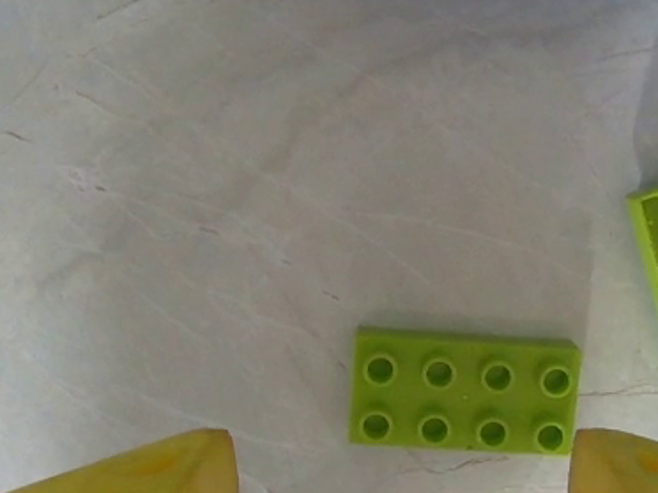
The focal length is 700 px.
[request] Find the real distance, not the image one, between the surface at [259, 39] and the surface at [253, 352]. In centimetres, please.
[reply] 8.9cm
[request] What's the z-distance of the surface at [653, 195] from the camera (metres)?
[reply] 0.176m
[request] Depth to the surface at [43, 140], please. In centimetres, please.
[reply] 20.0cm
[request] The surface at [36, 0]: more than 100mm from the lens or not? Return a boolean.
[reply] True
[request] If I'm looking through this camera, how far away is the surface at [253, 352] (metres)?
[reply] 0.205m
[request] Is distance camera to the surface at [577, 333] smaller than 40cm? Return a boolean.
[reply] True
